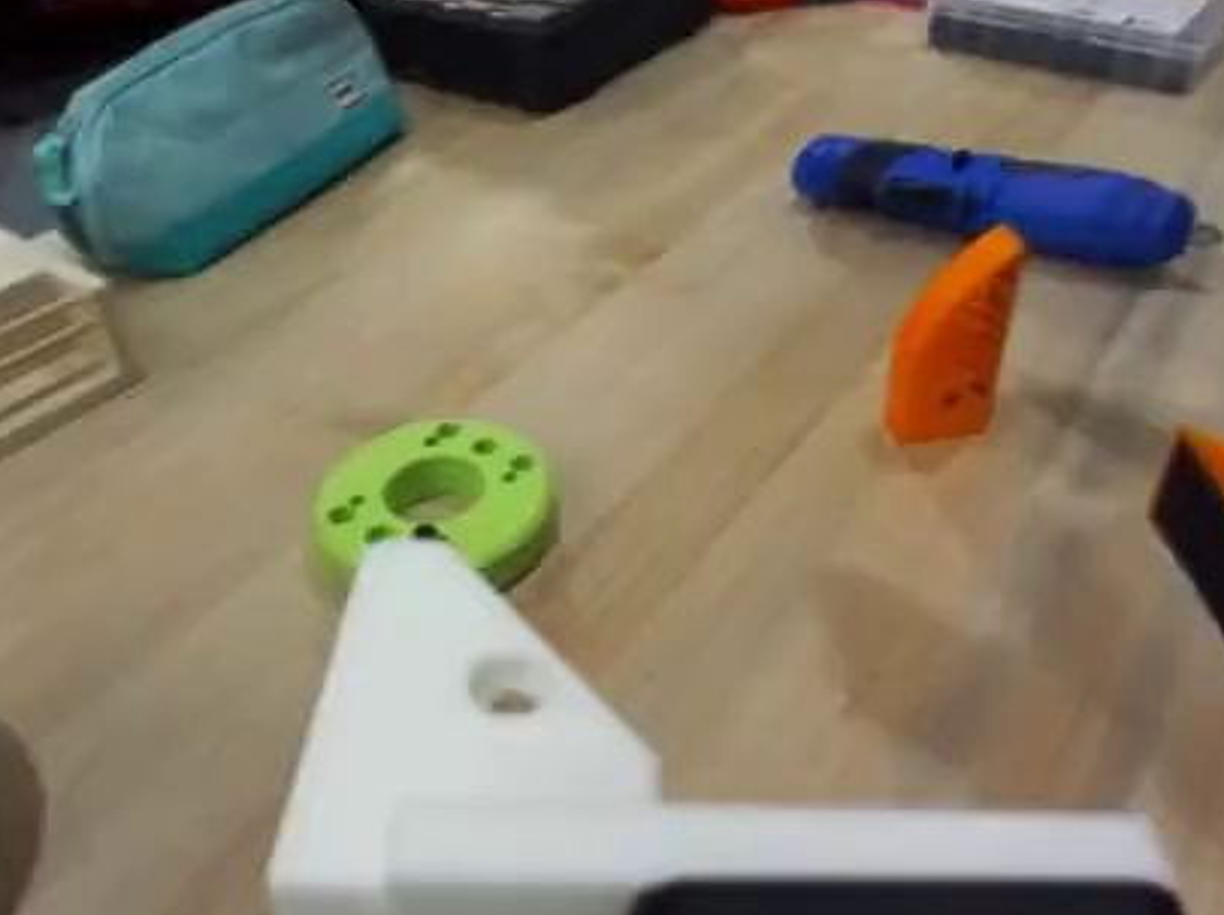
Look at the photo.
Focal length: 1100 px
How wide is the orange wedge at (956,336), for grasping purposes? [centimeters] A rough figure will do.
Close to 4 cm.
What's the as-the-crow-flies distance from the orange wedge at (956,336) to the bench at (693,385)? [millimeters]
Around 120 mm, point to point.
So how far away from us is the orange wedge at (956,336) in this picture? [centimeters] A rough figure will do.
Roughly 43 cm from the viewpoint.
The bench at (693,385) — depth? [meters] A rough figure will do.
Depth: 0.49 m.
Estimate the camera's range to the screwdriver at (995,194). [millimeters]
558 mm, roughly.
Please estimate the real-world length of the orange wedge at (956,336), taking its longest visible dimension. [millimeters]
About 85 mm.
